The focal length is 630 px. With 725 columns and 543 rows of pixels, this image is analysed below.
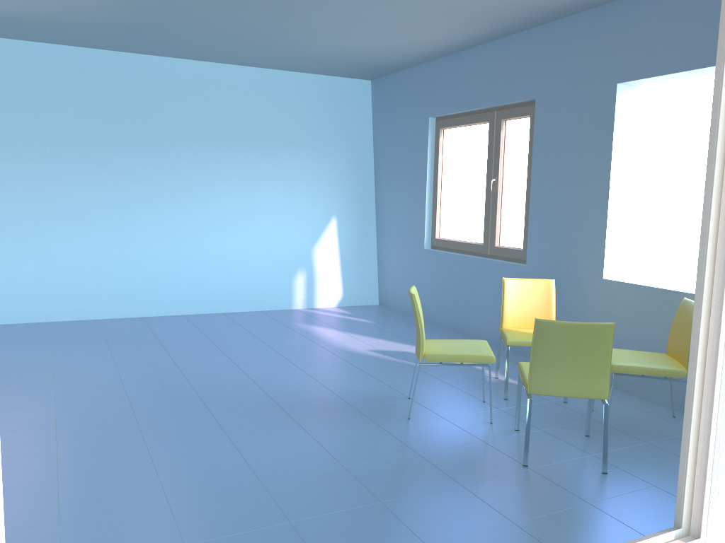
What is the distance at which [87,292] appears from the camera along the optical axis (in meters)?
5.84

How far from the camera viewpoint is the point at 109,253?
587cm

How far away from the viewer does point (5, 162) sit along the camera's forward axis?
5452mm

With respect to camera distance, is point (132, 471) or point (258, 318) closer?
point (132, 471)

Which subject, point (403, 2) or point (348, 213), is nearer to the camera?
point (403, 2)

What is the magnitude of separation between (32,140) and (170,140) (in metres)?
1.19

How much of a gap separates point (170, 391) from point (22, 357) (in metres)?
1.45

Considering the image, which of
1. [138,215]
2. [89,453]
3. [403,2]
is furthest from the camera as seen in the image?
[138,215]

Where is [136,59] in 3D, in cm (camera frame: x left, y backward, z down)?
(213, -594, -201)

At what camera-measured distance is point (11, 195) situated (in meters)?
5.50

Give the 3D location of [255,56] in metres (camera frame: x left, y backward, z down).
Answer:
(1.01, -5.96, -2.04)

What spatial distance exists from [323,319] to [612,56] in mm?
3450

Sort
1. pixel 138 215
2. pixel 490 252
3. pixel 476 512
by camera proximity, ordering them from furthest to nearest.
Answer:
1. pixel 138 215
2. pixel 490 252
3. pixel 476 512

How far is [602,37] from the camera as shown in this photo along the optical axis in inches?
162

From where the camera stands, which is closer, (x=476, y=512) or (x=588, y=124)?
(x=476, y=512)

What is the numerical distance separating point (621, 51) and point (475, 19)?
1.07m

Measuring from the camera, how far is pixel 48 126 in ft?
18.4

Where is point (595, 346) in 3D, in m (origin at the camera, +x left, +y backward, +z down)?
(-1.04, -2.80, 0.33)

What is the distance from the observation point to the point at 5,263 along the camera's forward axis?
554cm

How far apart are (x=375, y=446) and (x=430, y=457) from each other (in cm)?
28

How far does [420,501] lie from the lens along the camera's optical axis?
2.55 m

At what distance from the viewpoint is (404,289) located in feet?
21.4

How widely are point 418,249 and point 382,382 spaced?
93.4 inches
